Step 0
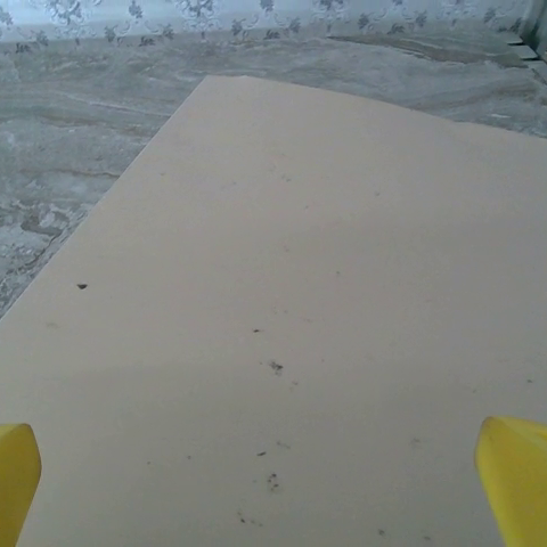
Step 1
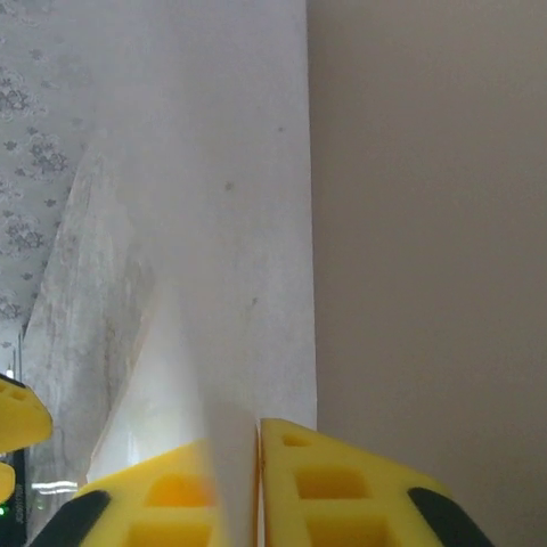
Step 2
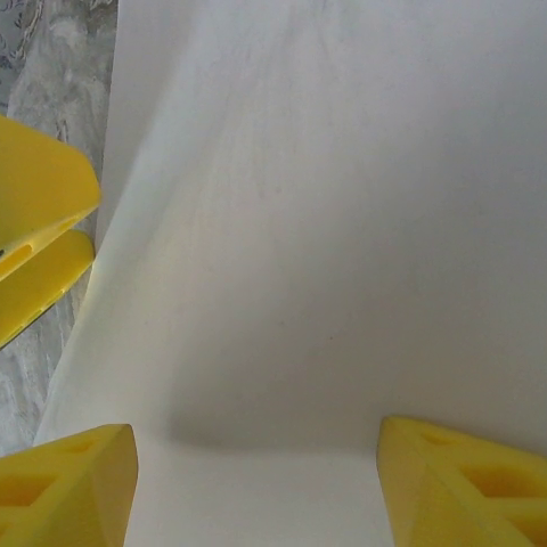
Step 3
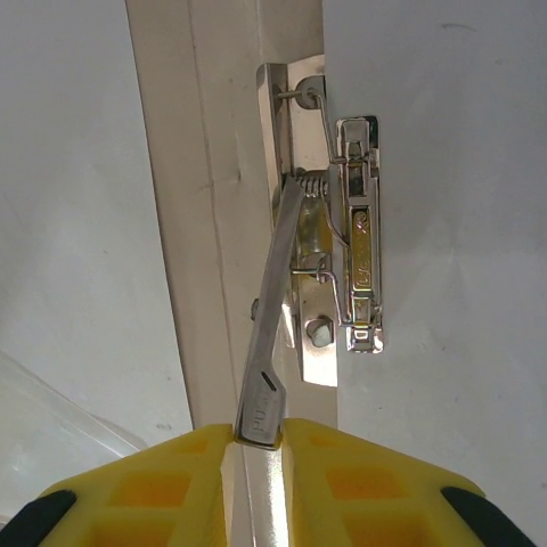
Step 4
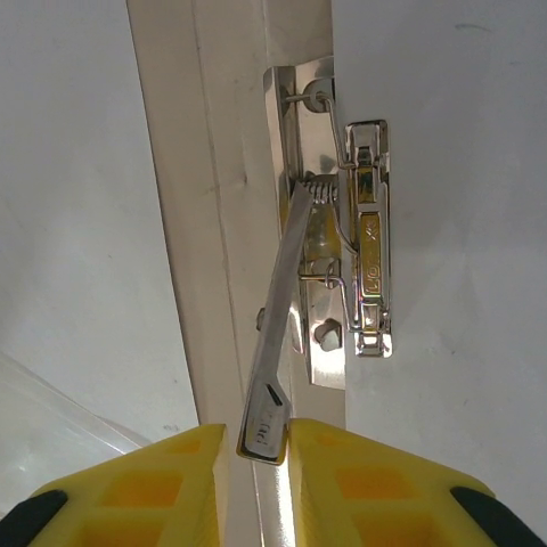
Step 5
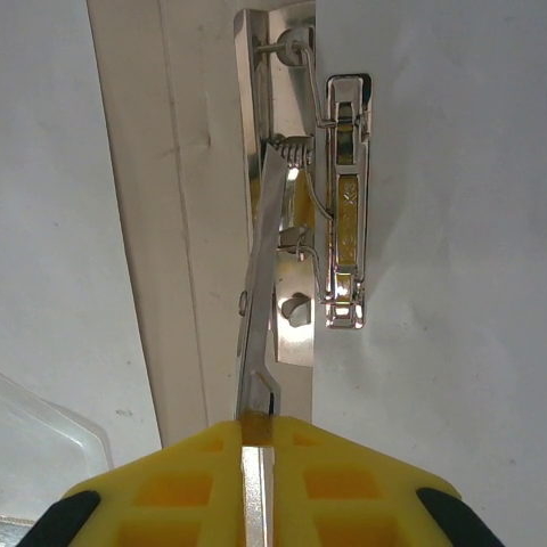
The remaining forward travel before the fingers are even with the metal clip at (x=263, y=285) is 25 millimetres.
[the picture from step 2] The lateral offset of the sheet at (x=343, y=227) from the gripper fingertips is 21 millimetres right.
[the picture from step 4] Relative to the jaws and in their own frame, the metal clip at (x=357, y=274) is 30 millimetres right, 15 millimetres up and 50 millimetres forward.
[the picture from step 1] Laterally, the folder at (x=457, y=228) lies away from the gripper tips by 48 millimetres right.
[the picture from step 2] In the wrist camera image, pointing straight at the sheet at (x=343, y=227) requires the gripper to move up.
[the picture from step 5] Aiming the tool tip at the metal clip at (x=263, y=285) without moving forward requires 2 millimetres right and 24 millimetres up.
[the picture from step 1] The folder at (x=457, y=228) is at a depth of 107 millimetres.
